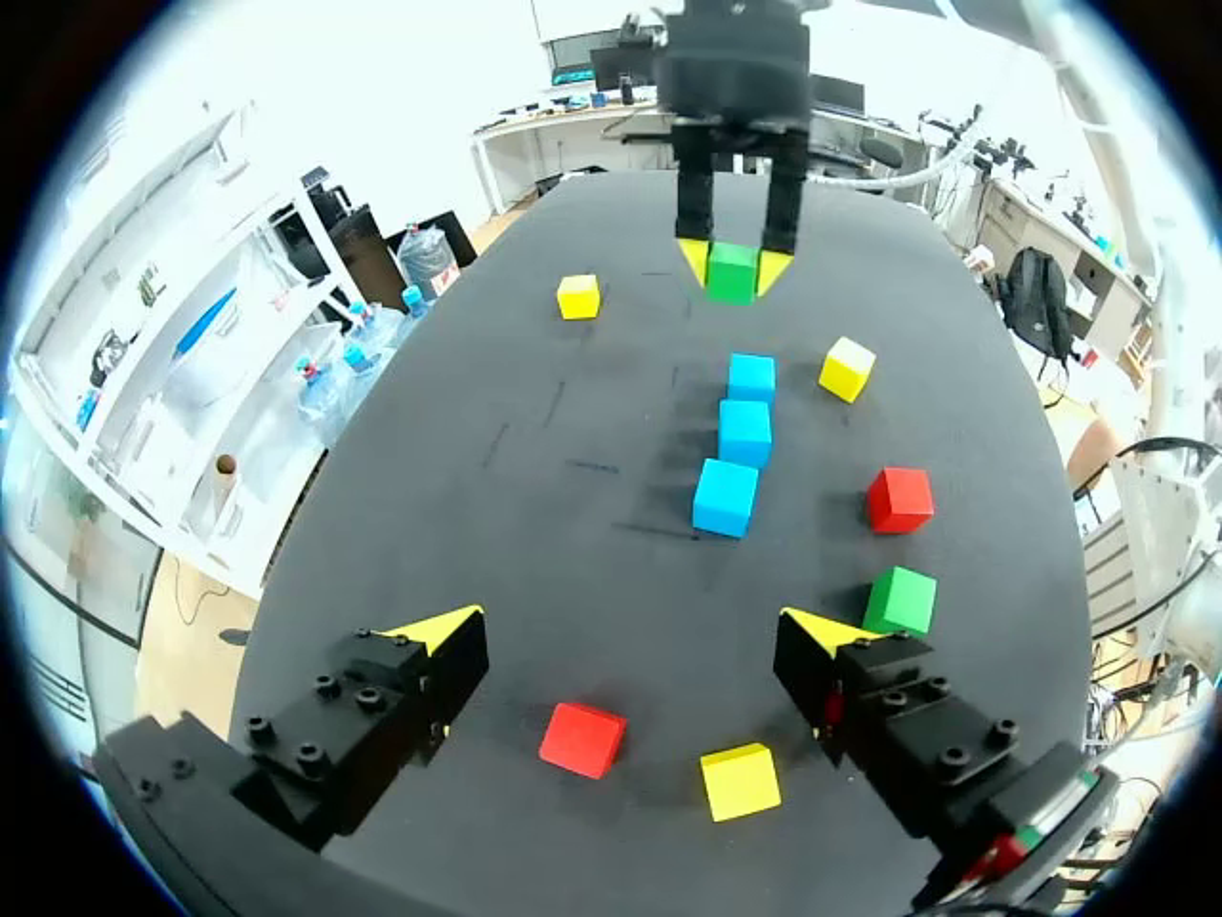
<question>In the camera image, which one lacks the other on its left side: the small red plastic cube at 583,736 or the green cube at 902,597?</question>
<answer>the small red plastic cube</answer>
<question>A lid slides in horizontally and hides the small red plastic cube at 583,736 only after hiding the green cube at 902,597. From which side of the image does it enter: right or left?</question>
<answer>right</answer>
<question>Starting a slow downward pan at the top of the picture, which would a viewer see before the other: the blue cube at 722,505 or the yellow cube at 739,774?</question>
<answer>the blue cube</answer>
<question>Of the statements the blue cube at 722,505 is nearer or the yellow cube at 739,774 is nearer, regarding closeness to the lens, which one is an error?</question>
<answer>the blue cube is nearer</answer>
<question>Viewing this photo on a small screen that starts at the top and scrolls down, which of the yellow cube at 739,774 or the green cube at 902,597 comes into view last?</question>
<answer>the yellow cube</answer>
